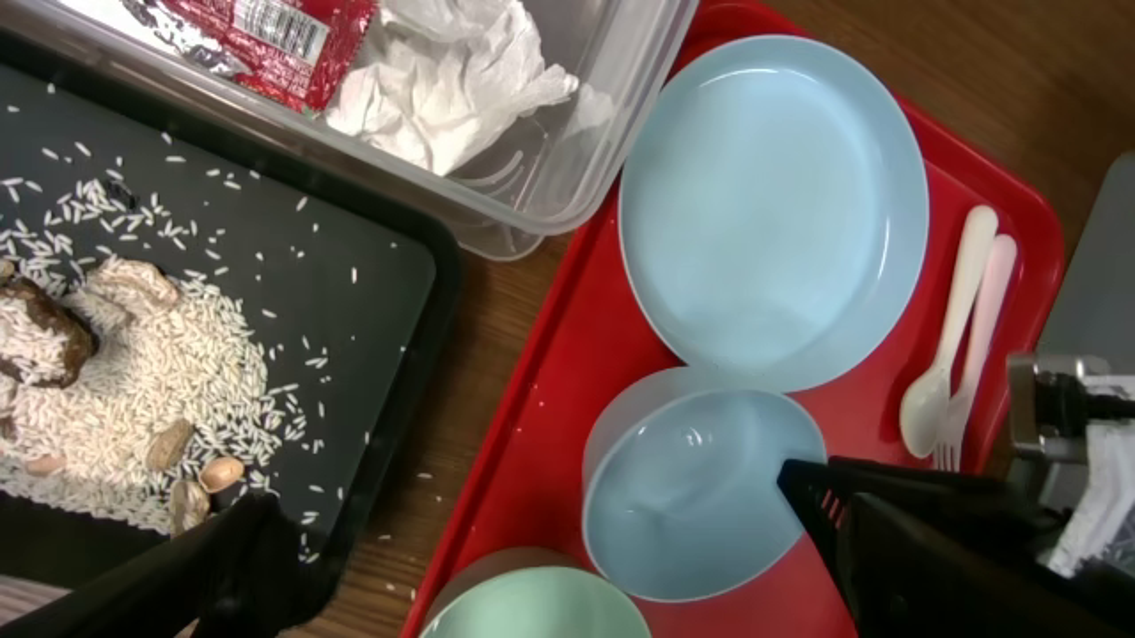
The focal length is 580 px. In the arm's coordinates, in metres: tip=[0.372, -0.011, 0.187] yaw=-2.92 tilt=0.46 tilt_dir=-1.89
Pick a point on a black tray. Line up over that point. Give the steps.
Black tray: pixel (376, 238)
Going straight down, the gripper lands at: (467, 362)
Error right in the picture ≈ -0.042 m
Error up in the picture ≈ 0.060 m
Picture right, in the arm's axes = (cos(yaw), sin(yaw)) = (cos(-2.92), sin(-2.92)) = (-0.976, -0.220)
Picture up, in the arm's axes = (-sin(yaw), cos(yaw)) = (0.220, -0.976)
Move = error right × picture right + error up × picture up = -0.042 × (-0.976, -0.220) + 0.060 × (0.220, -0.976) = (0.054, -0.049) m
New position = tip + move = (0.372, -0.011) + (0.054, -0.049) = (0.426, -0.060) m
Distance to move = √(0.054² + (-0.049)²) = 0.073 m
Lined up before moving (within 0.02 m)? 0.073 ≥ 0.02, so no
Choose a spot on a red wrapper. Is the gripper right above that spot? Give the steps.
Red wrapper: pixel (293, 38)
Going straight down, the gripper lands at: (467, 362)
Error right in the picture ≈ -0.070 m
Error up in the picture ≈ 0.135 m
Picture right, in the arm's axes = (cos(yaw), sin(yaw)) = (cos(-2.92), sin(-2.92)) = (-0.976, -0.220)
Picture up, in the arm's axes = (-sin(yaw), cos(yaw)) = (0.220, -0.976)
Move = error right × picture right + error up × picture up = -0.070 × (-0.976, -0.220) + 0.135 × (0.220, -0.976) = (0.098, -0.116) m
New position = tip + move = (0.372, -0.011) + (0.098, -0.116) = (0.470, -0.127) m
Distance to move = √(0.098² + (-0.116)²) = 0.152 m
Lined up (within 0.02 m)? 0.152 ≥ 0.02, so no
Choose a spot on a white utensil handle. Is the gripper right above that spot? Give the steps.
White utensil handle: pixel (979, 231)
Going straight down, the gripper lands at: (467, 362)
Error right in the picture ≈ 0.307 m
Error up in the picture ≈ 0.075 m
Picture right, in the arm's axes = (cos(yaw), sin(yaw)) = (cos(-2.92), sin(-2.92)) = (-0.976, -0.220)
Picture up, in the arm's axes = (-sin(yaw), cos(yaw)) = (0.220, -0.976)
Move = error right × picture right + error up × picture up = 0.307 × (-0.976, -0.220) + 0.075 × (0.220, -0.976) = (-0.283, -0.141) m
New position = tip + move = (0.372, -0.011) + (-0.283, -0.141) = (0.089, -0.152) m
Distance to move = √((-0.283)² + (-0.141)²) = 0.316 m
Lined up (within 0.02 m)? 0.316 ≥ 0.02, so no
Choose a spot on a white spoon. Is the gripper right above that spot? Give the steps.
White spoon: pixel (928, 392)
Going straight down, the gripper lands at: (467, 362)
Error right in the picture ≈ 0.274 m
Error up in the picture ≈ -0.023 m
Picture right, in the arm's axes = (cos(yaw), sin(yaw)) = (cos(-2.92), sin(-2.92)) = (-0.976, -0.220)
Picture up, in the arm's axes = (-sin(yaw), cos(yaw)) = (0.220, -0.976)
Move = error right × picture right + error up × picture up = 0.274 × (-0.976, -0.220) + (-0.023) × (0.220, -0.976) = (-0.272, -0.038) m
New position = tip + move = (0.372, -0.011) + (-0.272, -0.038) = (0.100, -0.049) m
Distance to move = √((-0.272)² + (-0.038)²) = 0.275 m
Lined up (within 0.02 m)? 0.275 ≥ 0.02, so no
